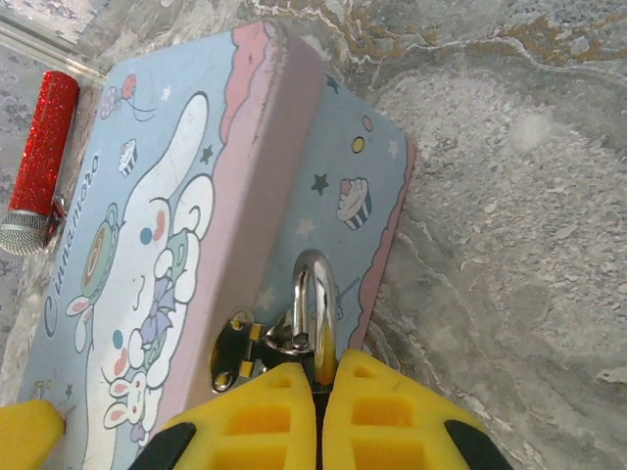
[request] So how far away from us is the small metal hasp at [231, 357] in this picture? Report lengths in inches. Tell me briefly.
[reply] I'd estimate 3.8 inches.
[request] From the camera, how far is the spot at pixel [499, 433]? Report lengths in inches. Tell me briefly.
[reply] Approximately 4.4 inches.
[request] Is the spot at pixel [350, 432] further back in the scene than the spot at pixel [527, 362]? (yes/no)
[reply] no
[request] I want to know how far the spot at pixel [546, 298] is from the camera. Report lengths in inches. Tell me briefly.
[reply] Roughly 4.4 inches from the viewpoint.
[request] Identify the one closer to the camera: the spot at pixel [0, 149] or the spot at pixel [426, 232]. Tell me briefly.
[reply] The spot at pixel [426, 232] is closer.
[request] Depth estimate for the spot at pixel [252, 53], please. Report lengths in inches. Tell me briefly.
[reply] About 4.0 inches.
